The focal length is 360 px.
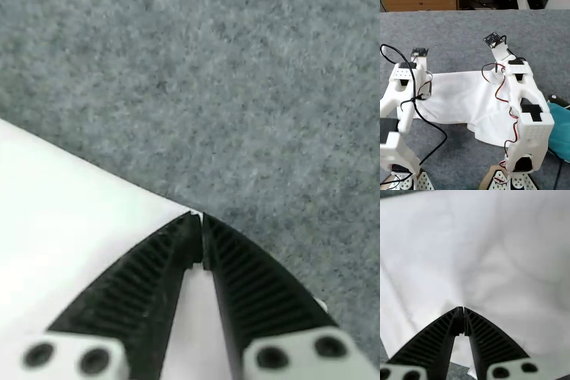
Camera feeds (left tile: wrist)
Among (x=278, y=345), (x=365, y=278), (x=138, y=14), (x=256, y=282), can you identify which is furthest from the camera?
(x=365, y=278)

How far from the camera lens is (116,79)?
4.69 inches

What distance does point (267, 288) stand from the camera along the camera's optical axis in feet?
0.308

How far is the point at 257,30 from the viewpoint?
12.3cm

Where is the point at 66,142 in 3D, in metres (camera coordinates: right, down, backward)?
(-0.041, -0.015, -0.120)

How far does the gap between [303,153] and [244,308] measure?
66 mm

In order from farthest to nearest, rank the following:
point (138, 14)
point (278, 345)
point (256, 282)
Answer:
point (138, 14)
point (256, 282)
point (278, 345)

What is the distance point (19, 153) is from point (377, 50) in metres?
0.131

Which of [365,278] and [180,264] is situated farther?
[365,278]

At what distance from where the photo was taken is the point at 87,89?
0.119m

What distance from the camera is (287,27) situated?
12.4cm

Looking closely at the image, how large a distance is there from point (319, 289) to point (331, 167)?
0.155 feet

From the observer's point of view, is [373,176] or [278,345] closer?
[278,345]

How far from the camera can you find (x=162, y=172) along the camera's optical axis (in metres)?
0.125

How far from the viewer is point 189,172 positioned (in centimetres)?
12.6

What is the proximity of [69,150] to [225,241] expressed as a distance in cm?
5.9

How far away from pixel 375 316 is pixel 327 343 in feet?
0.270

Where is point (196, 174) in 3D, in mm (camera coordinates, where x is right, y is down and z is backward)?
(2, -5, -126)

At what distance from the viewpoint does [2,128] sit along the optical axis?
0.382 feet

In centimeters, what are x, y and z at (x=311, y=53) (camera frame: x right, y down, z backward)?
(4.4, -4.9, -12.6)

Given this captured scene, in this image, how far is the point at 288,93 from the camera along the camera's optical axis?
0.416 feet

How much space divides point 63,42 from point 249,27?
0.062 meters

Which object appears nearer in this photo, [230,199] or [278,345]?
[278,345]
